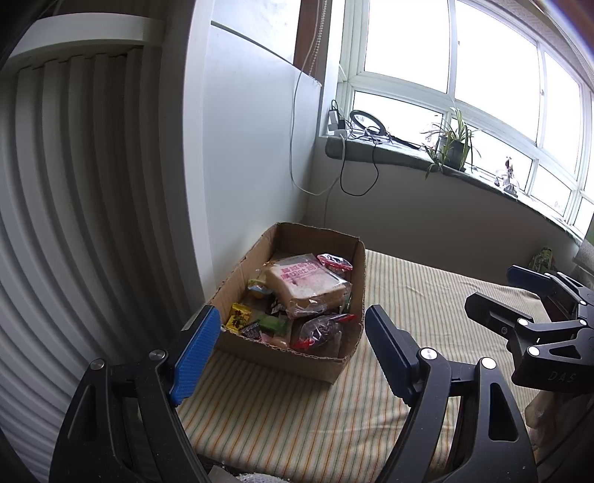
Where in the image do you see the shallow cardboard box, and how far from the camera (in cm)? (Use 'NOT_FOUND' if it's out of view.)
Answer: (327, 365), 20.1 centimeters
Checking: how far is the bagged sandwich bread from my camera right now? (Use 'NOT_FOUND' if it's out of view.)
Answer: 28.4 centimeters.
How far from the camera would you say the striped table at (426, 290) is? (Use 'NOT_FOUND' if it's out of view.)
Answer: 38.7 centimeters, roughly.
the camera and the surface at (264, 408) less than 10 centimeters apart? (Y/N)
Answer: N.
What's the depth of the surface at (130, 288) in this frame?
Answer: It's about 31.7 centimeters away.
